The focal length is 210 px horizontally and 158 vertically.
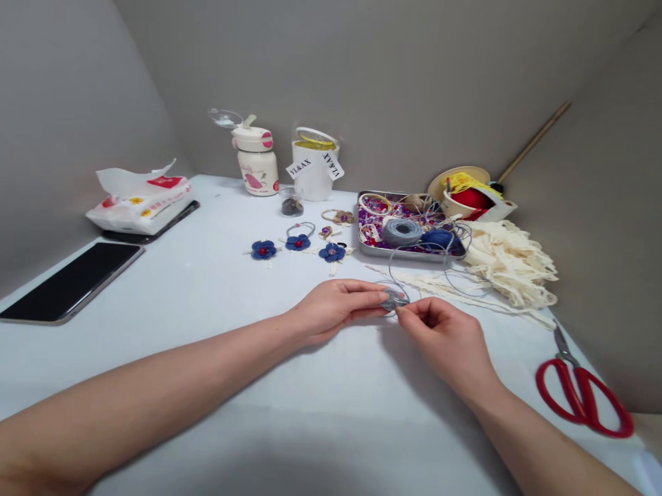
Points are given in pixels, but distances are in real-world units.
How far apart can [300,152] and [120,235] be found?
39.5 centimetres

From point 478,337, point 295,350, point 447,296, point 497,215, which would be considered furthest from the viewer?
point 497,215

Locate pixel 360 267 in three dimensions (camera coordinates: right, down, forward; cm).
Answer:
(5.3, 4.6, 38.2)

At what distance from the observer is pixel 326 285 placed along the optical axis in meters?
0.27

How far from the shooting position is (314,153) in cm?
44.9

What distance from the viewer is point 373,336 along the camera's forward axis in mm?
290

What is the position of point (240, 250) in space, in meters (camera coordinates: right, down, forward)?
(-0.162, 0.007, 0.388)

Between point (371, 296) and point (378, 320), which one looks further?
point (378, 320)

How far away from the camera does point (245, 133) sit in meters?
0.42

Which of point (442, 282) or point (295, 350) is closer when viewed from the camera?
point (295, 350)

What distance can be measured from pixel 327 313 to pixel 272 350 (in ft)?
0.23

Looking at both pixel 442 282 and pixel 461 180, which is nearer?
pixel 442 282

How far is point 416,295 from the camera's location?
13.70 inches

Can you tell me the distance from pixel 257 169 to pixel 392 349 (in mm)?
511

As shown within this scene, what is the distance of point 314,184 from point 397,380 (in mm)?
502

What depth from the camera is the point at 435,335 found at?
21.2cm

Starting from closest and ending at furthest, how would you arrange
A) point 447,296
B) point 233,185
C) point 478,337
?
point 478,337, point 447,296, point 233,185

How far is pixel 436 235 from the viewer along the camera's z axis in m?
0.39

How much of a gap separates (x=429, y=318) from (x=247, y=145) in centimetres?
51.4

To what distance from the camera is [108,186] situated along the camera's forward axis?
1.112 ft

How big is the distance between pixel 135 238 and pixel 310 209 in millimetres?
337

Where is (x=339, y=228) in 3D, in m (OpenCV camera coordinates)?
(0.018, -0.053, 0.448)

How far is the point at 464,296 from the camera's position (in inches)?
13.88
